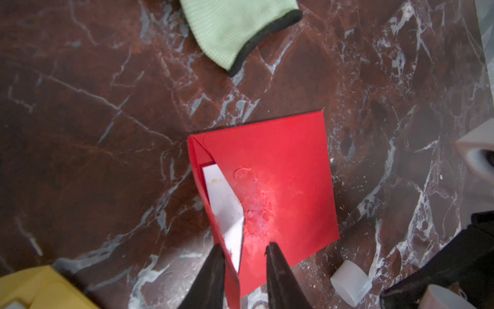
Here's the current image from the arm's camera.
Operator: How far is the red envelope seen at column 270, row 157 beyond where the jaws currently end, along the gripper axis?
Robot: 0.050 meters
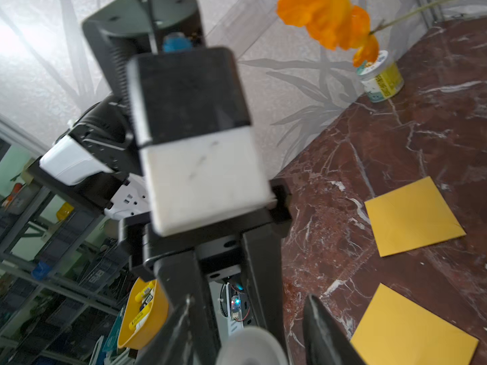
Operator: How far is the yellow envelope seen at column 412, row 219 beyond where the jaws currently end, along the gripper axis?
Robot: 0.232 meters
